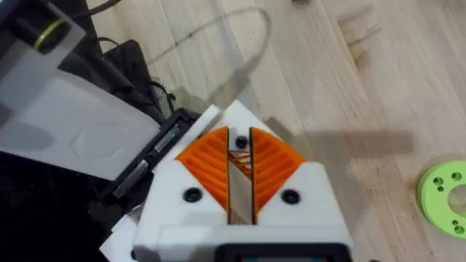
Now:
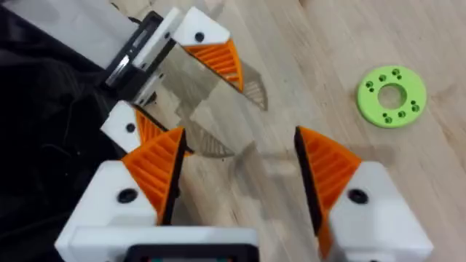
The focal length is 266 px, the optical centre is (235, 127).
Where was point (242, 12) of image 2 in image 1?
[284, 66]
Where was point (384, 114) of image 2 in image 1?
[454, 221]
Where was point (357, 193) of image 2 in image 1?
on the gripper
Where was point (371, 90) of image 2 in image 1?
[440, 189]
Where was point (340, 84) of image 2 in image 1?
[397, 170]
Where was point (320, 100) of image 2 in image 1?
[370, 186]
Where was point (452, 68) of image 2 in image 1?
out of view
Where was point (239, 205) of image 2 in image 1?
out of view
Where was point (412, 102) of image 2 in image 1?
out of view
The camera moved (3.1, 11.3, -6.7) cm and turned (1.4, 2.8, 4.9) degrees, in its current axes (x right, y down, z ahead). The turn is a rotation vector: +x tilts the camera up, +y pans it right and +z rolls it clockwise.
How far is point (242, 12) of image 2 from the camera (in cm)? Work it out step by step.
In image 1: (284, 66)
Lens distortion: small
With the camera's turn undone = (284, 66) rotated by (-1.4, -2.8, -4.9) degrees = (265, 70)
Disparity in y = 70 − 12 = 58 px
Pixels from centre = 70 − 127 = -57 px
Depth = (focal length × move down − pixels from centre × move ahead) ÷ disparity = (266 × 11.3 − (-57) × (-6.7)) ÷ 58 = (3005.8 − 381.9) ÷ 58 = 2623.9 ÷ 58 = 45.2 cm
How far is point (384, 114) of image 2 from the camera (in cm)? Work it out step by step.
In image 1: (454, 221)
Lens distortion: small
With the camera's turn undone = (454, 221) rotated by (-1.4, -2.8, -4.9) degrees = (442, 207)
Disparity in y = 207 − 114 = 93 px
Pixels from centre = 207 − 127 = 80 px
Depth = (focal length × move down − pixels from centre × move ahead) ÷ disparity = (266 × 11.3 − 80 × (-6.7)) ÷ 93 = (3005.8 − (-536)) ÷ 93 = 3541.8 ÷ 93 = 38.1 cm
